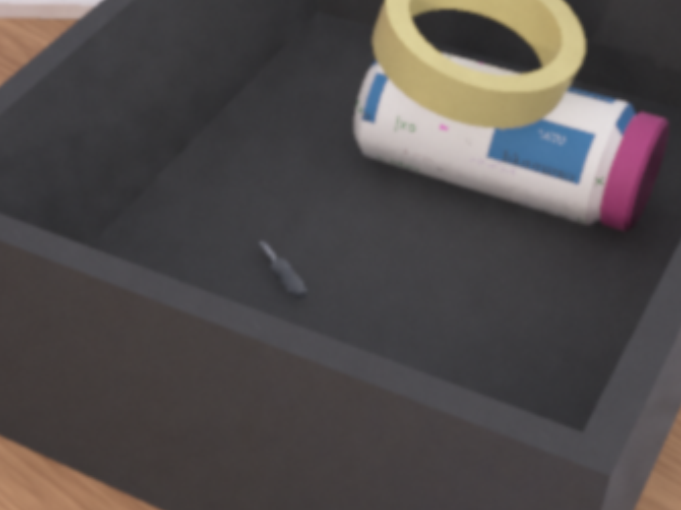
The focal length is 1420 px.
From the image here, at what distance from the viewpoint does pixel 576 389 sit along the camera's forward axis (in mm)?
656

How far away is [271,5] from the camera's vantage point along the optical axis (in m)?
0.82

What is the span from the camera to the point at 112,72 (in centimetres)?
67.6

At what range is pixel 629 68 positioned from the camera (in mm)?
827

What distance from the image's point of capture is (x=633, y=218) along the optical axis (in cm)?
72.3

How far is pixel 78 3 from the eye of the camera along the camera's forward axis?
875mm

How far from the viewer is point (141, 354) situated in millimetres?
534

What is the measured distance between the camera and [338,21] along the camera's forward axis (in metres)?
0.89

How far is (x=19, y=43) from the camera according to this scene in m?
0.86
